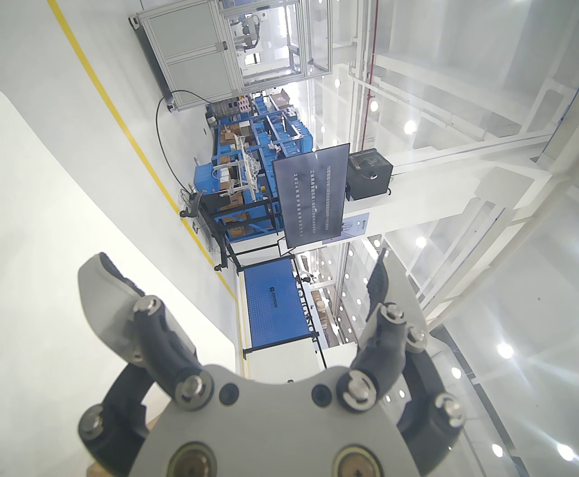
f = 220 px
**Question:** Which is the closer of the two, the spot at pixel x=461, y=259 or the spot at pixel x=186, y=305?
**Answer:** spot at pixel x=186, y=305

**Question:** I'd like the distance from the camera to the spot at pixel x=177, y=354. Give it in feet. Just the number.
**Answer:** 0.2

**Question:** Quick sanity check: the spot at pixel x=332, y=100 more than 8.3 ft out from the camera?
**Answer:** yep

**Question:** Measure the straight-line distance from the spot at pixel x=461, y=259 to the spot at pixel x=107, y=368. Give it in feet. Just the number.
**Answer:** 19.6

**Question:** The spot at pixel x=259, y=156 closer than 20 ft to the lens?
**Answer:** yep

